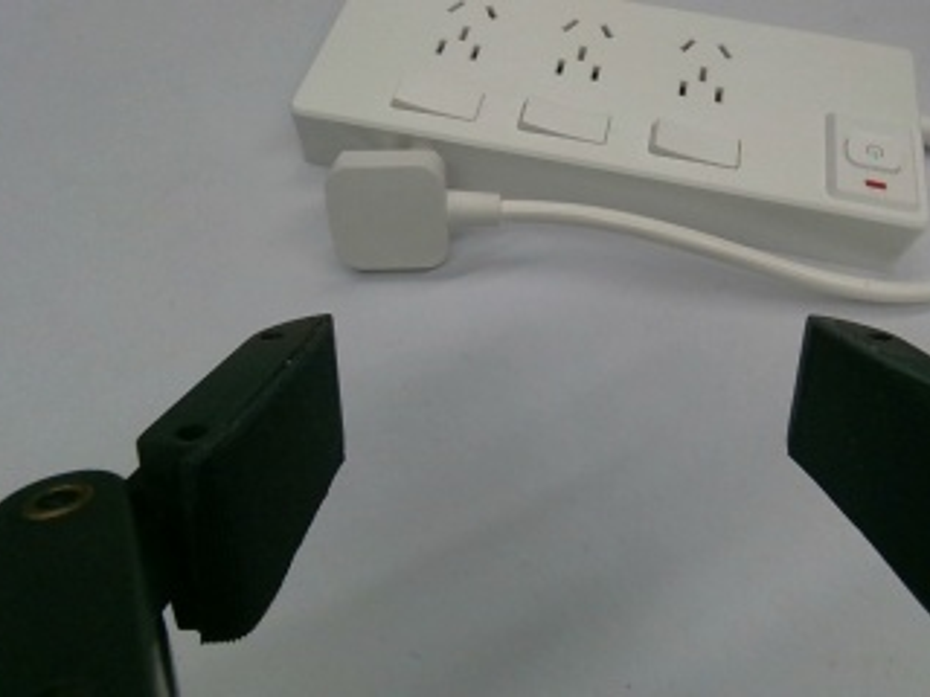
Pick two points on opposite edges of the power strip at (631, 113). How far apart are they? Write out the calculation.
Physical size ≈ 21.1 cm
Edges: (317, 58), (923, 165)
Apparent size = √((923 - 317)² + (165 - 58)²) = 615 px
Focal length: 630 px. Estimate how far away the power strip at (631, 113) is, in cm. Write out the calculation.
Distance = focal length × physical size / apparent size = 630 × 21.1 / 615 = 21.6 cm
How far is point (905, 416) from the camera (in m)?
0.08
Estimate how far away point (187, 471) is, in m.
0.07
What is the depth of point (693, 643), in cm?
16.4
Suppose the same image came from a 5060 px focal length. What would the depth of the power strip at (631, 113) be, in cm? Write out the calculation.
Distance = focal length × physical size / apparent size = 5060 × 21.1 / 615 = 173.6 cm
